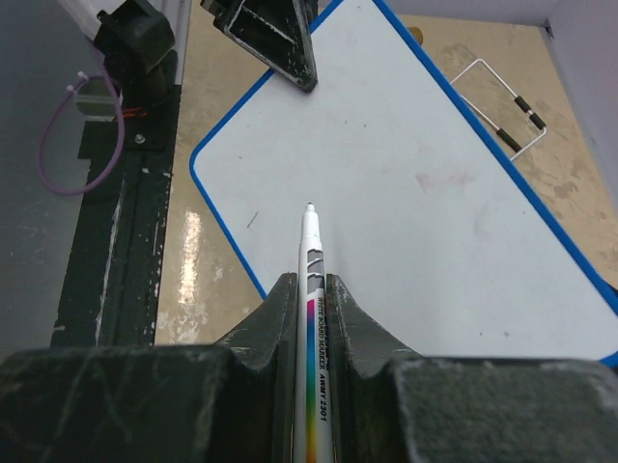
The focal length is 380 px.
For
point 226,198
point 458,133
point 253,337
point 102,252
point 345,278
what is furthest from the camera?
point 102,252

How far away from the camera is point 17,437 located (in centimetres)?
3.0

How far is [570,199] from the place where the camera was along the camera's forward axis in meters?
0.616

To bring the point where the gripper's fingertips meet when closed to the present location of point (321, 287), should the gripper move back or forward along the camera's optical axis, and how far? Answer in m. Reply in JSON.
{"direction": "back", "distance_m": 0.019}

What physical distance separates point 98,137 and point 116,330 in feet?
0.930

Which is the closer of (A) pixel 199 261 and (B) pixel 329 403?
(B) pixel 329 403

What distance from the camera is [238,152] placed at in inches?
12.36

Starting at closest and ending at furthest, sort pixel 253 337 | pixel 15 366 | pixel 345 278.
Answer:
pixel 15 366 < pixel 253 337 < pixel 345 278

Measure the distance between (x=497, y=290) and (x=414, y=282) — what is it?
52mm

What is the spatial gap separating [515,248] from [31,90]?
678 millimetres

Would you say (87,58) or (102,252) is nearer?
(102,252)

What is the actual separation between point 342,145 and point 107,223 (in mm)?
368

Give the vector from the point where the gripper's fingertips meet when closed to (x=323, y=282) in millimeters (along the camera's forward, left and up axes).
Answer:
(-15, -4, 2)

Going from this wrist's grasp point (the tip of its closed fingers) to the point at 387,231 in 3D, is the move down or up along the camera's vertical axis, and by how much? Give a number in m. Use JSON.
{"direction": "up", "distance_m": 0.022}

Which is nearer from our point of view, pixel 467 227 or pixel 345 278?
pixel 467 227

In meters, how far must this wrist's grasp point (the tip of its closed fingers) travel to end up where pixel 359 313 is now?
0.050

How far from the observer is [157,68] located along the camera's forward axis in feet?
1.729

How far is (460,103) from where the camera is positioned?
24.2 cm

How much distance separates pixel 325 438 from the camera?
3.62 inches

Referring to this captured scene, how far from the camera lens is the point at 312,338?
11.2 cm

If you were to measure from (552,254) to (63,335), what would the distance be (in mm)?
493

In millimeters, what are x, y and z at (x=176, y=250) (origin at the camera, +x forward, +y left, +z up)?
(499, 185, -17)

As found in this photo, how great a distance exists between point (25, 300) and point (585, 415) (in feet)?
1.825

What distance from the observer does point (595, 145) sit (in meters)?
0.677

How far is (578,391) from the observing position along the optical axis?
3.2 centimetres

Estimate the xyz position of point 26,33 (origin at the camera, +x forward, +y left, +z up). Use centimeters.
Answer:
(60.1, 46.4, 32.7)

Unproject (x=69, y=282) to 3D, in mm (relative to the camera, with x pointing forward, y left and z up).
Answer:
(459, 302, -55)
